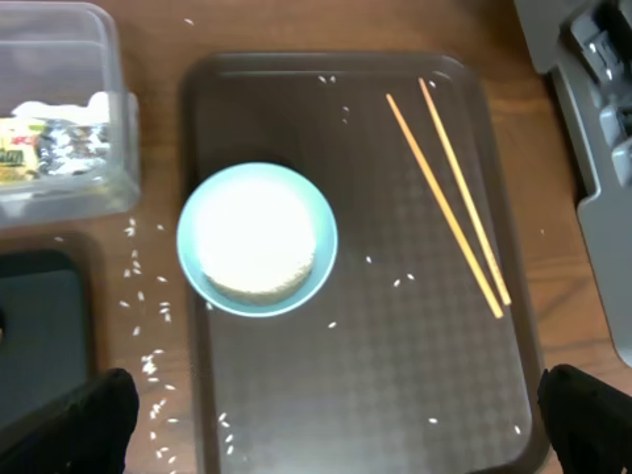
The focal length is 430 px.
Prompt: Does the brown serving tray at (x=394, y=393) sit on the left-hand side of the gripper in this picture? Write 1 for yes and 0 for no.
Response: 0

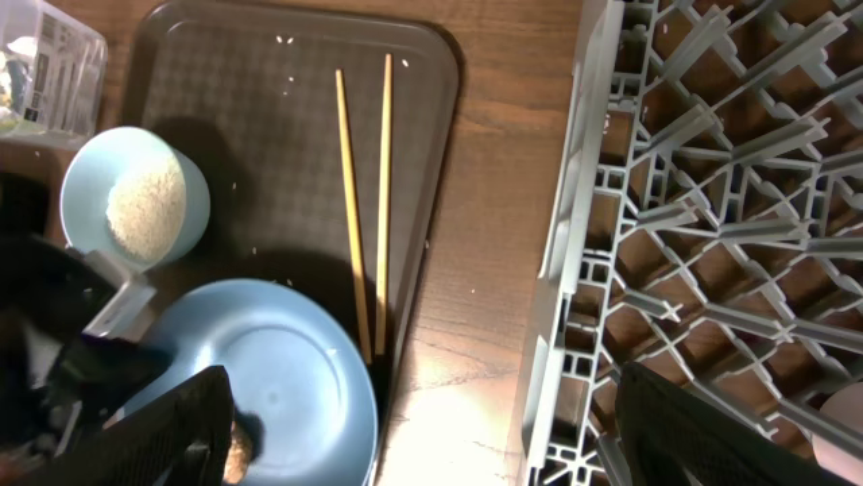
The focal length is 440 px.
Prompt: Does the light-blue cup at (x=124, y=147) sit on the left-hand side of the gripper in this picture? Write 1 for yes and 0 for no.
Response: 1

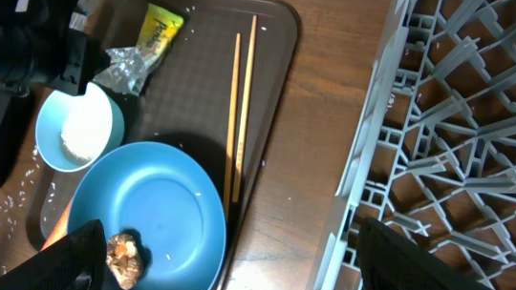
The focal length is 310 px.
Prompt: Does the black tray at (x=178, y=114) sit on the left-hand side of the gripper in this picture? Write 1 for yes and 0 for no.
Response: 1

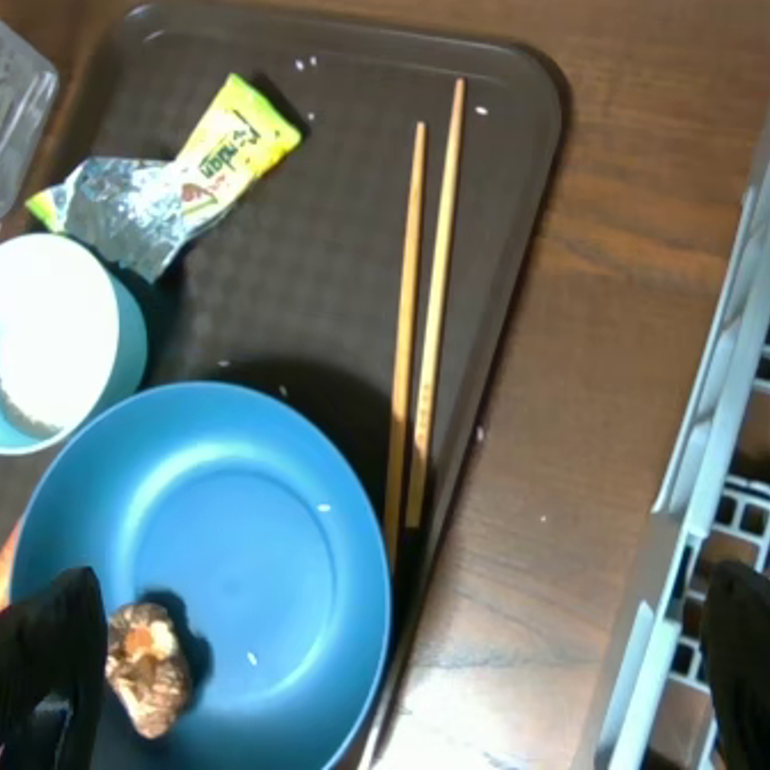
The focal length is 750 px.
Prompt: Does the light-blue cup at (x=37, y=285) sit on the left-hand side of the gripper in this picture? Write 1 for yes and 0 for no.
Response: 1

